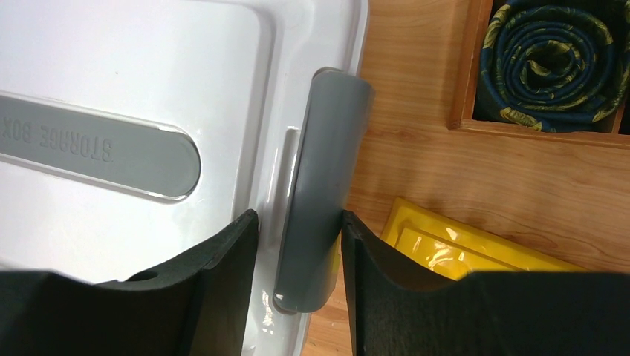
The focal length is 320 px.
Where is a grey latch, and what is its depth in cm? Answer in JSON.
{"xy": [342, 93], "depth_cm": 12.7}
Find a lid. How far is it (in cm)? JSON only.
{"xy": [167, 81], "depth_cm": 14.6}
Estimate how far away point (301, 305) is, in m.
0.138
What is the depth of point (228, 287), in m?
0.089
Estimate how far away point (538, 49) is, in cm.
20.7
